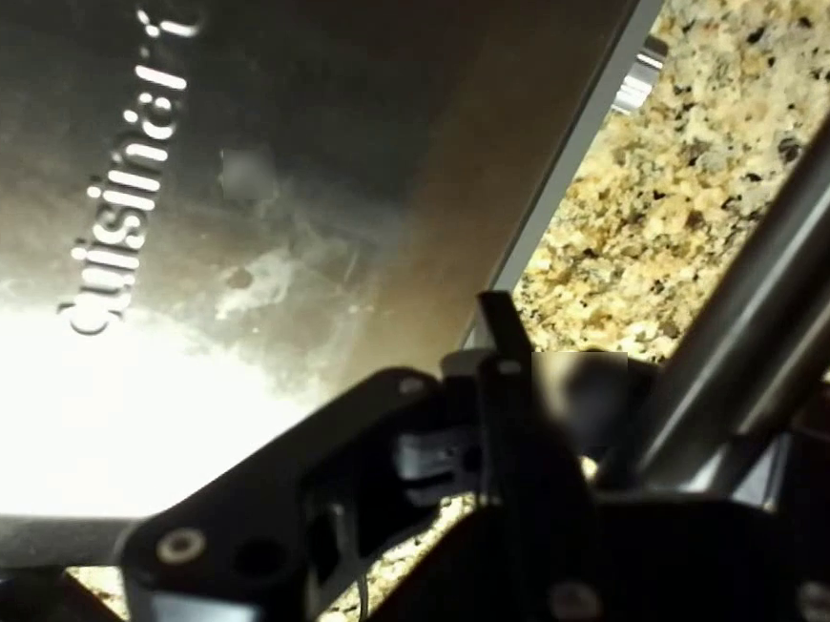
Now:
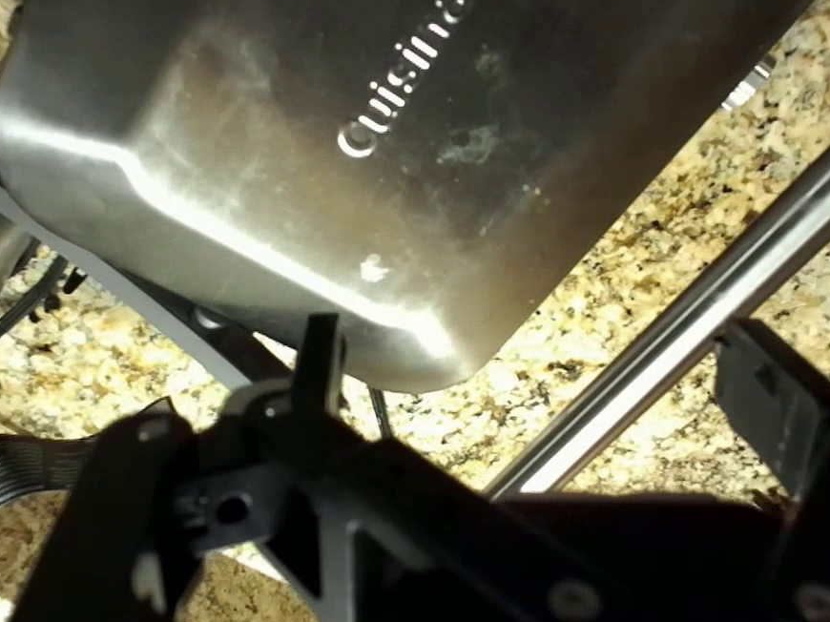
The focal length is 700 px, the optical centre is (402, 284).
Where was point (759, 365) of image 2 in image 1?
on the gripper
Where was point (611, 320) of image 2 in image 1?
hidden
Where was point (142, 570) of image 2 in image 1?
on the gripper
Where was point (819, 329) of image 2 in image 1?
hidden
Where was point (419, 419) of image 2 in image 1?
hidden
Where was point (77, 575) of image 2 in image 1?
on the gripper
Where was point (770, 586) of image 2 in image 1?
on the gripper
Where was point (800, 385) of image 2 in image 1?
on the gripper
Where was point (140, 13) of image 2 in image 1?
out of view
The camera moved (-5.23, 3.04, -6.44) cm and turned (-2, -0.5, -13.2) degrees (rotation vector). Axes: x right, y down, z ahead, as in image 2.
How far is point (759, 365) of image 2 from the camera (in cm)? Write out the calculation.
Same point in image 1: it moves with the camera, so can't triangulate
Depth ≈ 14.0 cm
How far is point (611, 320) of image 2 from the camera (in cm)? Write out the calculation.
Same point in image 1: hidden, so can't triangulate
Depth ≈ 46.1 cm
